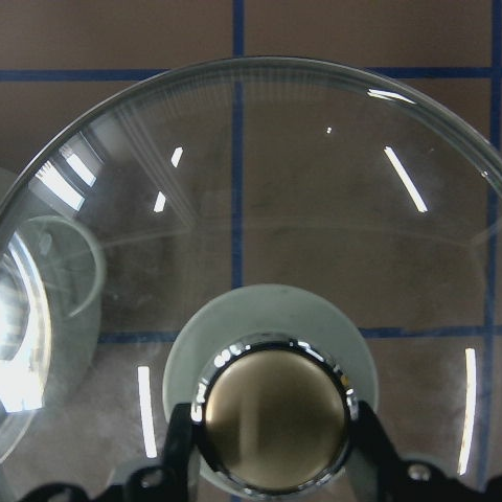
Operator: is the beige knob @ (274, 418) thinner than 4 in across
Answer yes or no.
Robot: yes
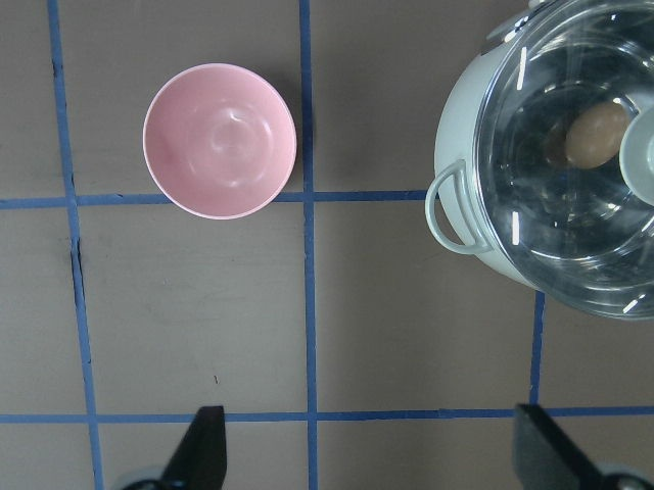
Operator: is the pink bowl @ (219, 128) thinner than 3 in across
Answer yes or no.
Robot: no
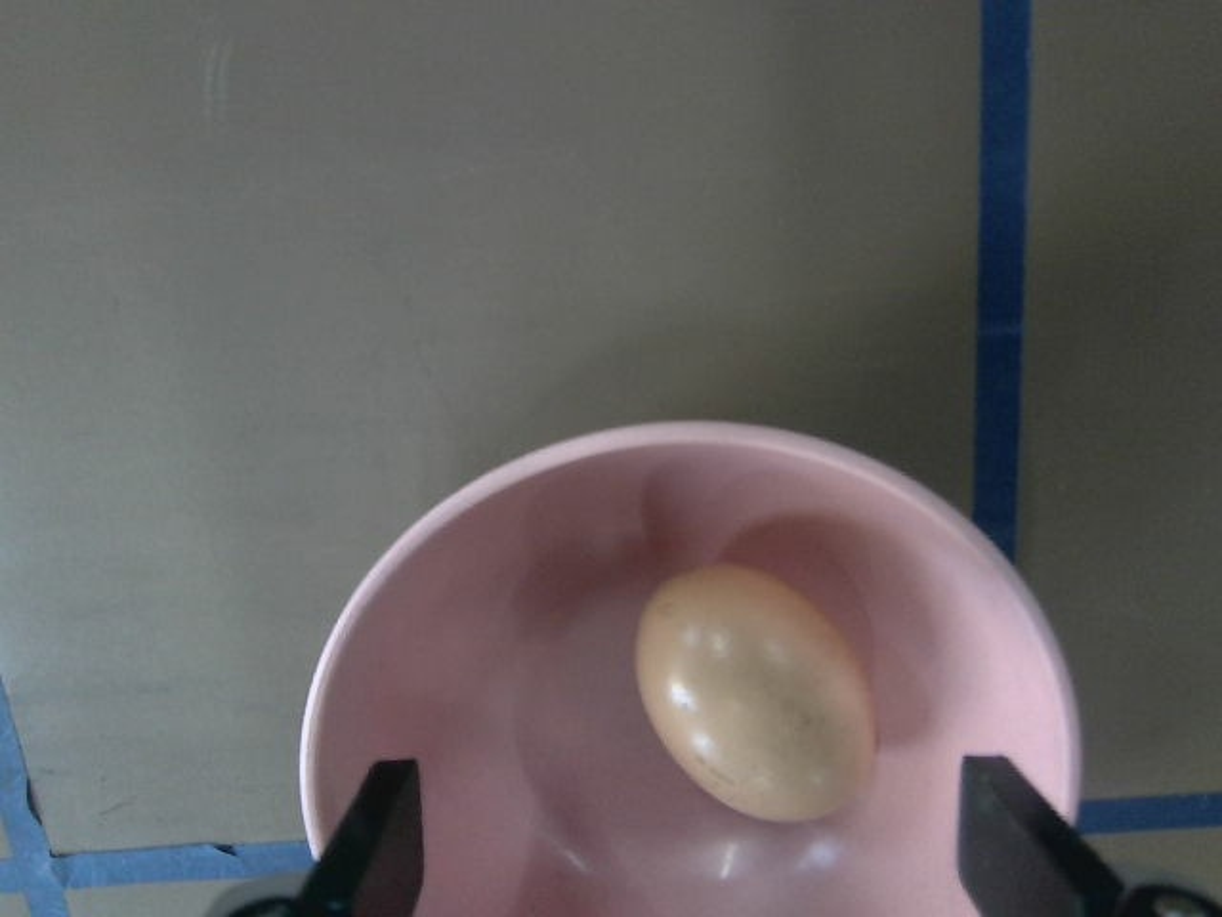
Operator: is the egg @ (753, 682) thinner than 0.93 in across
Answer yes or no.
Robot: no
